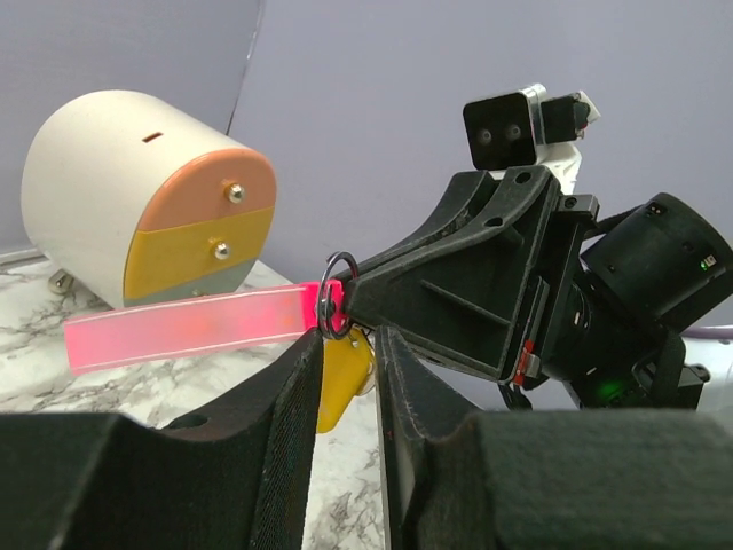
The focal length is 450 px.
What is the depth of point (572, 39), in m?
0.581
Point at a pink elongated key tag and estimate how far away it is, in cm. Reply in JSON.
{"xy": [270, 315], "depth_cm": 14.6}
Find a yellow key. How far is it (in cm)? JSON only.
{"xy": [347, 355], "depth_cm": 16.2}
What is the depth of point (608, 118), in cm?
59.0
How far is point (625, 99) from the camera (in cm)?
57.7
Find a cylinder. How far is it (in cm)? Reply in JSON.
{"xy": [143, 201], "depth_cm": 42.0}
